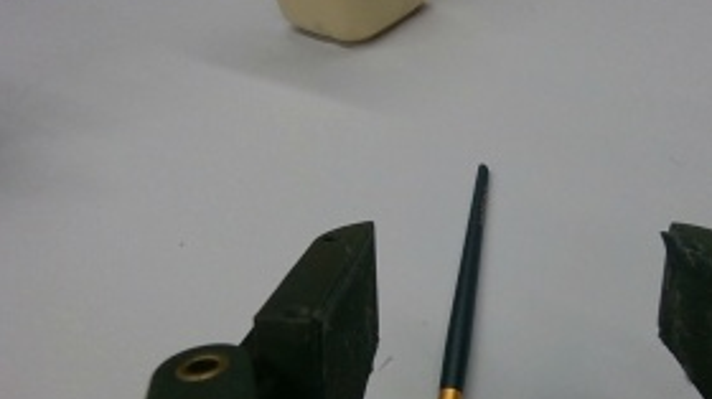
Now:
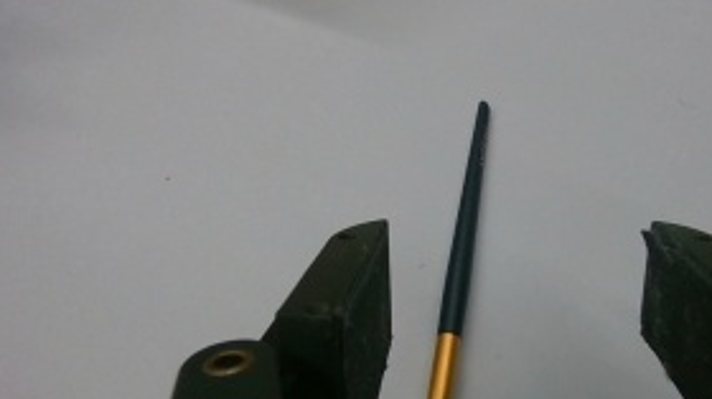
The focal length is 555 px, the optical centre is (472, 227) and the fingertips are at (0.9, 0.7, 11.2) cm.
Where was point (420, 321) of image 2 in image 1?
[422, 377]
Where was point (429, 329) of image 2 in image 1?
[430, 386]
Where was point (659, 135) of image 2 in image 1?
[655, 191]
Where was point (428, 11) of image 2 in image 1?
[430, 82]
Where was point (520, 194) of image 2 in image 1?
[519, 251]
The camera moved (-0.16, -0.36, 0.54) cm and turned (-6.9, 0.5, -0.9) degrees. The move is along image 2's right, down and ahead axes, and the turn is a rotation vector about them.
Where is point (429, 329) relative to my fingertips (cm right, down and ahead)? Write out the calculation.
Same point in image 1: (430, 386)
Lens distortion: small
With the camera's turn undone = (430, 386) rotated by (6.9, -0.5, 0.9) degrees = (424, 315)
Disparity in y = 315 − 329 = -14 px
Pixels from centre = 315 − 227 = 88 px
Depth = (focal length × move down − pixels from centre × move ahead) ÷ disparity = (555 × (-0.36) − 88 × 0.54) ÷ (-14) = (-199.8 − 47.52) ÷ (-14) = -247.32 ÷ (-14) = 17.7 cm
Right of the camera = (x − centre x) × depth ÷ focal length = (429 − 472) × 17.7 ÷ 555 = -1.4 cm
Down from the camera = (y − centre y) × depth ÷ focal length = (329 − 227) × 17.7 ÷ 555 = 3.3 cm
From the fingertips = (right, down, depth) − fingertips = (-1.4, 3.3, 17.7) − (0.9, 0.7, 11.2) = (-2.3, 2.6, 6.5) cm
Between the fingers? no
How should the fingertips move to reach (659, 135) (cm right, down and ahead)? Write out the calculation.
Same point in image 1: (655, 191)
Lens distortion: small
With the camera's turn undone = (655, 191) rotated by (6.9, -0.5, 0.9) degrees = (653, 126)
Disparity in y = 126 − 135 = -9 px, too small to triangulate
Estimated depth ≈ 21.4 cm
Right of the camera = (x − centre x) × depth ÷ focal length = (659 − 472) × 21.4 ÷ 555 = 7.2 cm
Down from the camera = (y − centre y) × depth ÷ focal length = (135 − 227) × 21.4 ÷ 555 = -3.5 cm
From the fingertips = (right, down, depth) − fingertips = (7.2, -3.5, 21.4) − (0.9, 0.7, 11.2) = (6.3, -4.2, 10.2) cm
Between the fingers? no
